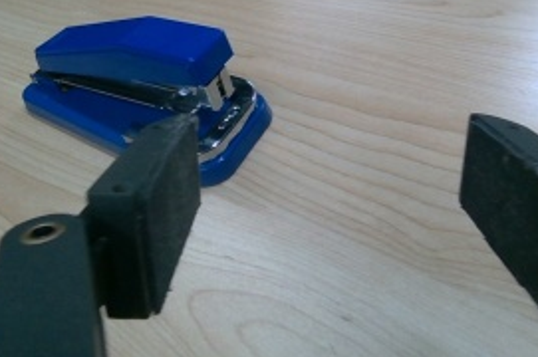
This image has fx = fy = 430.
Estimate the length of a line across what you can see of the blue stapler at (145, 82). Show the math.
Physical span ≈ 11.9 cm
Endpoints: (44, 44), (265, 127)
Span in pixels = sqrt((265 - 44)^2 + (127 - 44)^2) = 236 px
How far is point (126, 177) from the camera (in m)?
0.071
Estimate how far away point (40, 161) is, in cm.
20.8
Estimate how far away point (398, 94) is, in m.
0.217
